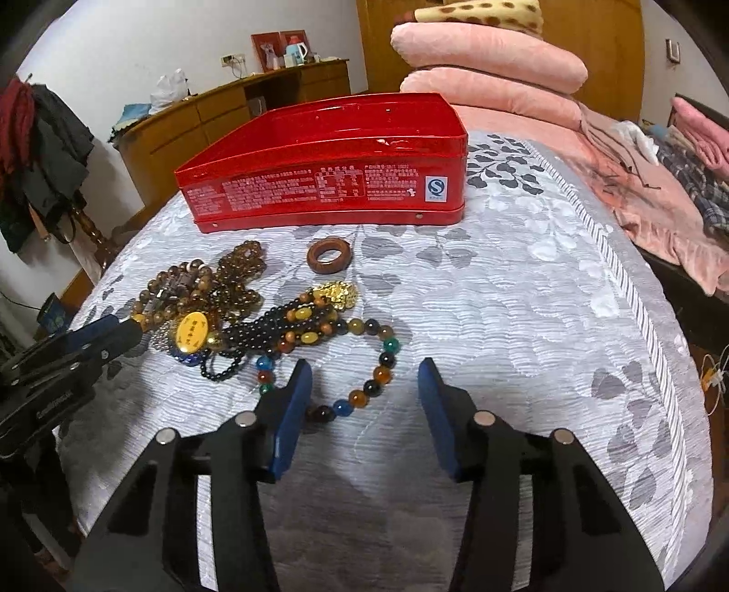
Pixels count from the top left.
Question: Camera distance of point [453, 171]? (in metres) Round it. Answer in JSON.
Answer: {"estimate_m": 0.16}

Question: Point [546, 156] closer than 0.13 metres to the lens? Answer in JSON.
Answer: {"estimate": false}

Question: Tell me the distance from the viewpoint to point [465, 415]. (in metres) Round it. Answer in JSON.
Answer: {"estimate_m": 0.08}

